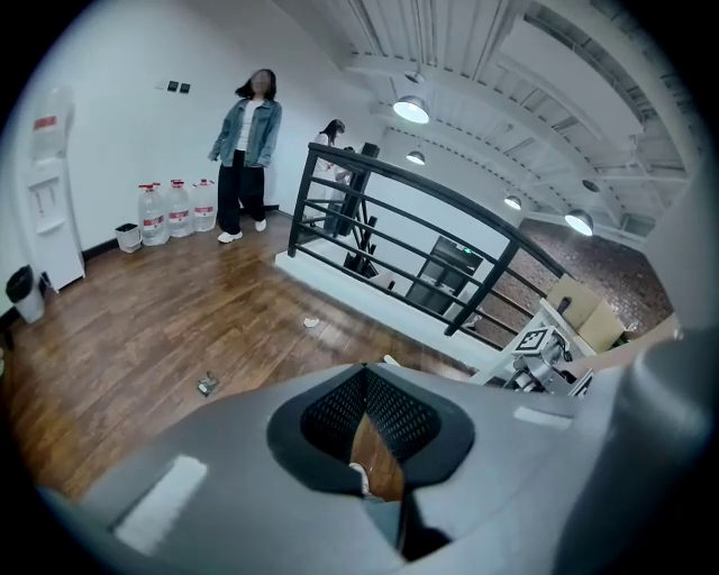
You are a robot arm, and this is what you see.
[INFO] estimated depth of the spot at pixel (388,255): 206 in.
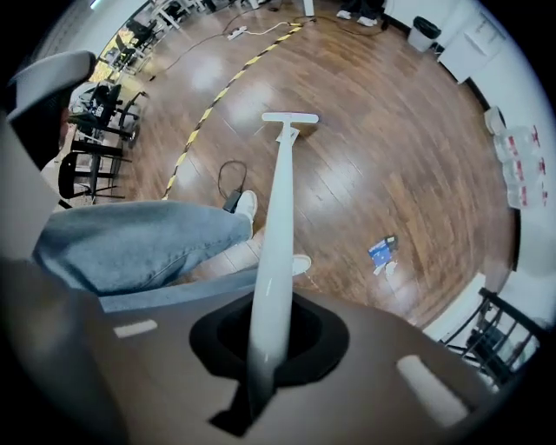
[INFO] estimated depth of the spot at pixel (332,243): 24 in.
